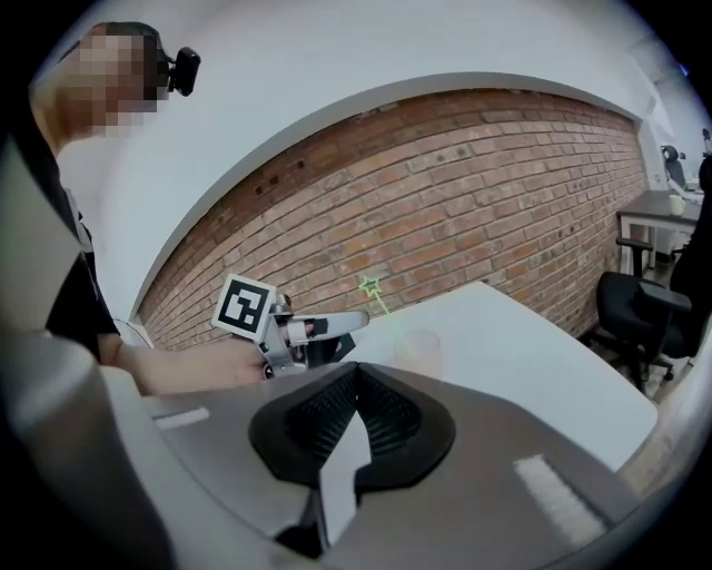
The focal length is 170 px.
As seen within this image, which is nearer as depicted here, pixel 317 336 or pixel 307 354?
pixel 317 336

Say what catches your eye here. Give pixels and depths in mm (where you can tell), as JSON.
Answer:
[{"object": "star", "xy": [371, 287]}, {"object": "cup", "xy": [421, 351], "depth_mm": 247}]

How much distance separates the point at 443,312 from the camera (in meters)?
0.468

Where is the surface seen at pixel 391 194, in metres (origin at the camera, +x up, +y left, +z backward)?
(0.284, -0.103, -0.501)

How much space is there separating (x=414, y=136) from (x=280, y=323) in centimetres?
64.6

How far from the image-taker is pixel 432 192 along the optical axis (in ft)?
1.581

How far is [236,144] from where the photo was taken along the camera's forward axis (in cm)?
37.1

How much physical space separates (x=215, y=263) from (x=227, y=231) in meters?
0.181

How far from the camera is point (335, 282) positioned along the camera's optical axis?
1.982ft

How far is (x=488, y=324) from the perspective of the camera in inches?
13.09

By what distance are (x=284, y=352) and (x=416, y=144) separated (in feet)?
2.144

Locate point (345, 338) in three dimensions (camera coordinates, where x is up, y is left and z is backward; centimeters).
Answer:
(-16.5, 4.0, -47.1)

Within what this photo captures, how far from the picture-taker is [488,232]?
0.489 m

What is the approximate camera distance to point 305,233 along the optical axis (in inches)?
22.36

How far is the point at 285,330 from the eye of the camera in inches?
7.25

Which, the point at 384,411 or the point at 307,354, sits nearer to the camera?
the point at 384,411

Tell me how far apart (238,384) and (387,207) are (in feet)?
1.838

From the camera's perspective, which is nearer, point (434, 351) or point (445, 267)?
point (434, 351)
